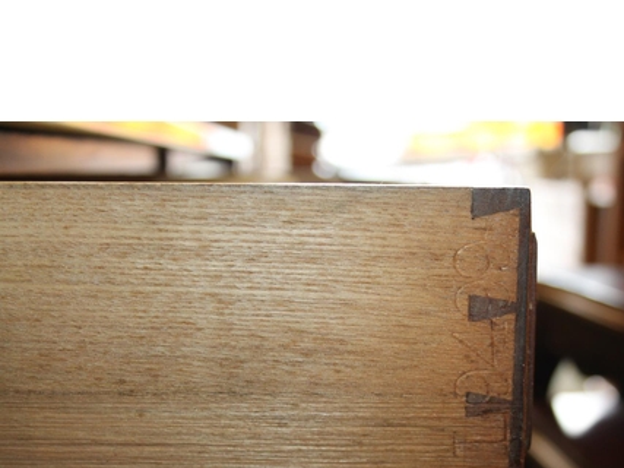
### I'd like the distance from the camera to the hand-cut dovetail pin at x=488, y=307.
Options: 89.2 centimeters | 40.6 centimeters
40.6 centimeters

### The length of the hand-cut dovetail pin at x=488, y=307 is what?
1.5 centimeters

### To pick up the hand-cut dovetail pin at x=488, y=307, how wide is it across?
0.7 centimeters

